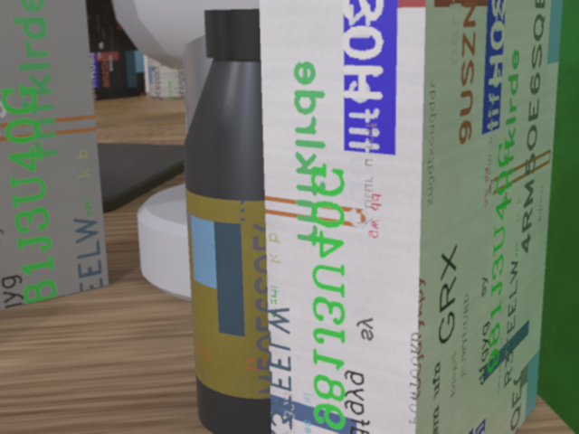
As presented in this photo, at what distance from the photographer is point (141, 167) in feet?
1.964

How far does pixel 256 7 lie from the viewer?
12.06 inches

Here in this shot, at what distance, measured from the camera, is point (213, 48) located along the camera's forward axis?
21.5 cm

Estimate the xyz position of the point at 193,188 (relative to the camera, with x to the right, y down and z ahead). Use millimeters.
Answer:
(-27, -8, 222)

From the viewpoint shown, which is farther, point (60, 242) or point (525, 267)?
point (60, 242)

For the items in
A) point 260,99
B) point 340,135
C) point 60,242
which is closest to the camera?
point 340,135

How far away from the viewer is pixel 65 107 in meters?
0.339

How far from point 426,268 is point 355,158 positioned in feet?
0.088

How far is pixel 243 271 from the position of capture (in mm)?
218

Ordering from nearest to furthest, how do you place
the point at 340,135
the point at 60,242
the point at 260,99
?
the point at 340,135, the point at 260,99, the point at 60,242

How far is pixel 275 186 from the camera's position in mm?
173

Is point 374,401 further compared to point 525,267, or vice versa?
point 525,267

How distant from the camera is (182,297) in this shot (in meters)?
0.348

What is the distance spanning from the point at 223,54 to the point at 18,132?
0.151 meters

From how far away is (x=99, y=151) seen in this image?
2.210 feet

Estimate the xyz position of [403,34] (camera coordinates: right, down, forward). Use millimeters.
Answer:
(22, -34, 149)

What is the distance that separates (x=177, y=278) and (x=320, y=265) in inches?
7.14

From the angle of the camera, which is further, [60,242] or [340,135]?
[60,242]

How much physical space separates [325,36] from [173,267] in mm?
202

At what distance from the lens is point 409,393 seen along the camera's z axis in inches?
6.53

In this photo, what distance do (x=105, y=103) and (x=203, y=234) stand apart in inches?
41.41

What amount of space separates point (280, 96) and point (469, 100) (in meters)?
0.041

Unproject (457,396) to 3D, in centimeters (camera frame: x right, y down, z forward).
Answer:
(4.0, 4.3, 18.6)
